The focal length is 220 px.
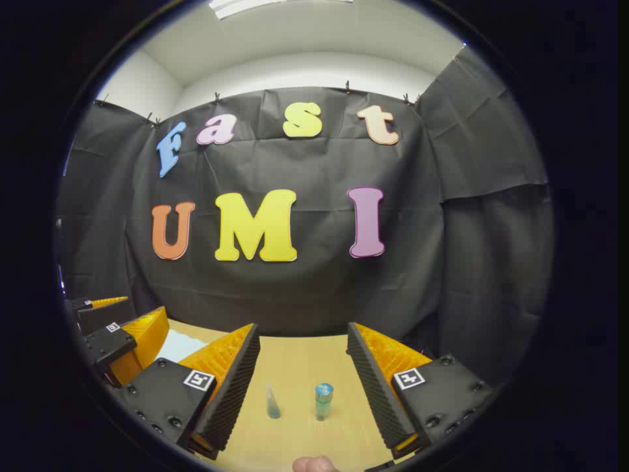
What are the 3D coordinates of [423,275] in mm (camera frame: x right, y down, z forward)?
(467, 174, 820)

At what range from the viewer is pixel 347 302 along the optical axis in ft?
2.75

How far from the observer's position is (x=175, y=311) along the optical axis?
2.627 ft

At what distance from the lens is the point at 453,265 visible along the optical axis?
0.81 meters

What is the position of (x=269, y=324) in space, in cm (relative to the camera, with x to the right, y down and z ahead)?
(-19.0, 42.7, 84.2)

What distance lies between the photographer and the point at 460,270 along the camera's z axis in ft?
2.53

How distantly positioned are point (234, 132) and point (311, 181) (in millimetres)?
461

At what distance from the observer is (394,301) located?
826 millimetres

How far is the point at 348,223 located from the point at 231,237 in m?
0.47

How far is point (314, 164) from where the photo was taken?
848 millimetres

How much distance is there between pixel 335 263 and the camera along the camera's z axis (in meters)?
0.83

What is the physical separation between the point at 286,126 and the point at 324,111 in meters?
0.20

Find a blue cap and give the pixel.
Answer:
[325, 388]

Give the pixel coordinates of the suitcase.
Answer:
[181,344]

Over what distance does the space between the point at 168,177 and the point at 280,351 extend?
1.00 m

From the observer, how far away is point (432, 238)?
841 millimetres
